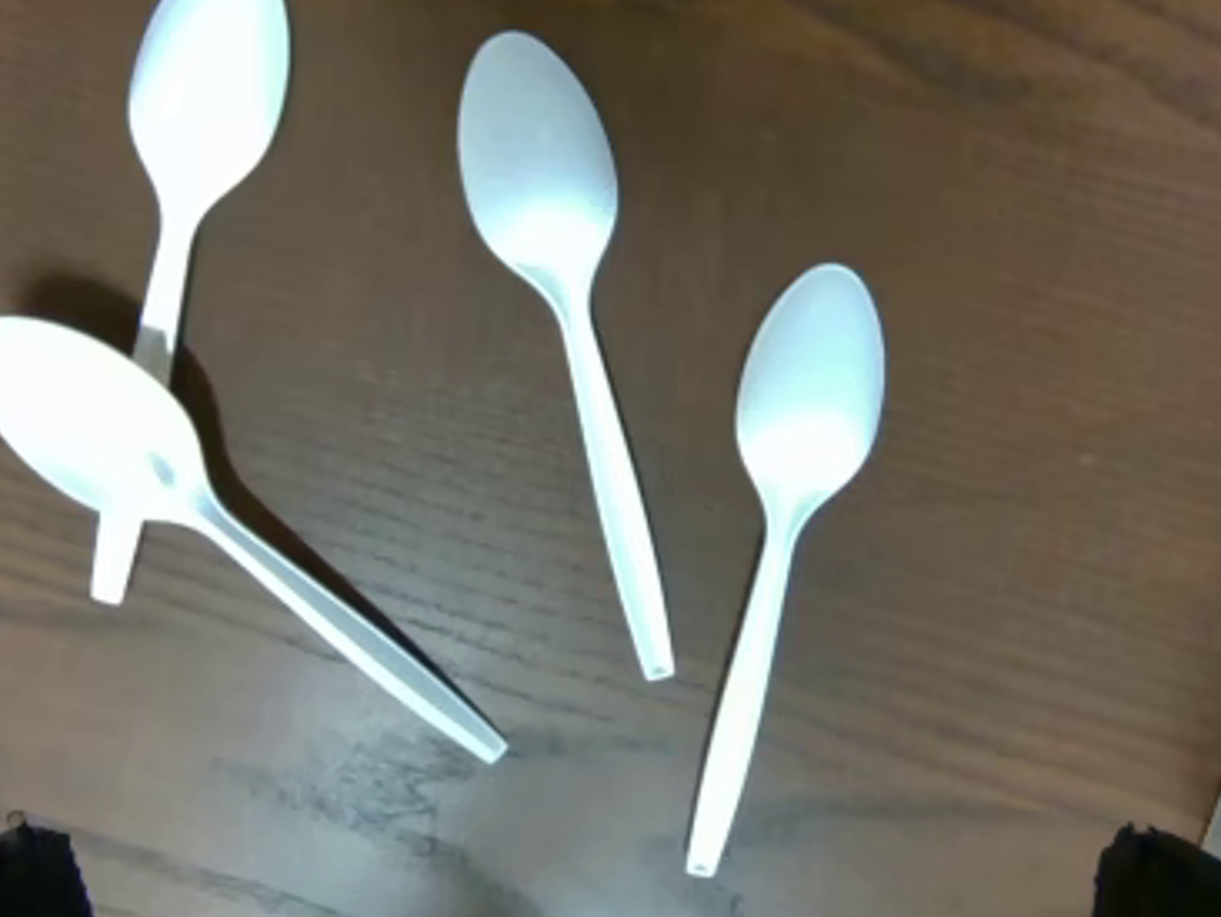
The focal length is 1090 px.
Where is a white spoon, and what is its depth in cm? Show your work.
Location: (538, 165)
Edge pixels: (510, 36), (628, 624)
Size in the image = sqrt((628 - 510)^2 + (624 - 36)^2) = 600 px
Physical size ≈ 15.2 cm
Distance = focal length * physical size / size in the image = 1090 * 15.2 / 600 = 27.6 cm
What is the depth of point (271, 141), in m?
0.268
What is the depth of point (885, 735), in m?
0.298
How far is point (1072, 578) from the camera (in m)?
0.291
